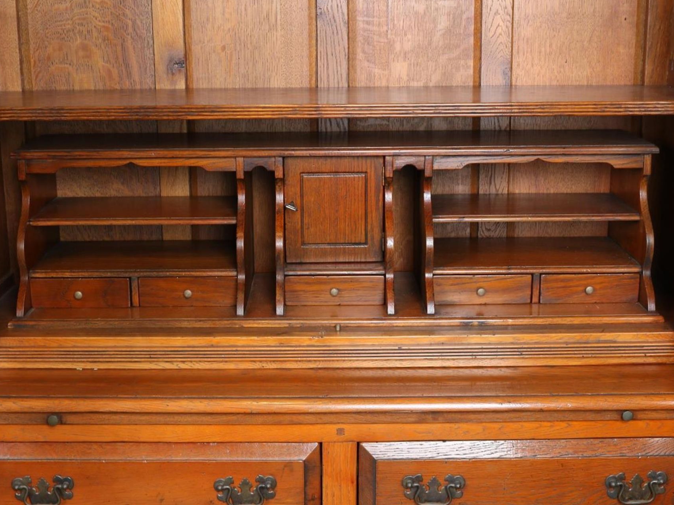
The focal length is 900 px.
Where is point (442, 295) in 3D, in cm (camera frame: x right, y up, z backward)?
(30, -13, -261)

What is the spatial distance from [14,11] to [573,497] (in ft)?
7.06

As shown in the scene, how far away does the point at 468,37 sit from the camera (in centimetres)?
282

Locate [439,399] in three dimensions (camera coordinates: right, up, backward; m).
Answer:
(0.26, -0.37, -2.27)

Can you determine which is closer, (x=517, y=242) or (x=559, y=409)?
(x=559, y=409)

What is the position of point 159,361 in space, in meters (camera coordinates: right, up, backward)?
(-0.48, -0.30, -2.46)

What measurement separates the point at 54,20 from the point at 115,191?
556mm

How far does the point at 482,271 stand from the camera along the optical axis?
2.59 meters

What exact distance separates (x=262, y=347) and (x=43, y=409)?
1.90 ft

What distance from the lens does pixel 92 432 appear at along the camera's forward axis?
2.30 metres

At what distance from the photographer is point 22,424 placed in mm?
2306

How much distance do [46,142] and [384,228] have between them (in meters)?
1.02

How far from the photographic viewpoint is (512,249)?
2776 mm

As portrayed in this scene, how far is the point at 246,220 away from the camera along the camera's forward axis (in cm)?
263

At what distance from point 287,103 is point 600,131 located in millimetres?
1010

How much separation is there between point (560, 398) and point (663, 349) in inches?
15.5

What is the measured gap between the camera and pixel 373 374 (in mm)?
2421

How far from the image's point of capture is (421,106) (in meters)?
2.39

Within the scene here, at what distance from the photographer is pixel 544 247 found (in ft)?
9.16

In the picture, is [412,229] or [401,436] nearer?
[401,436]

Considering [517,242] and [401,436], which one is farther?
[517,242]
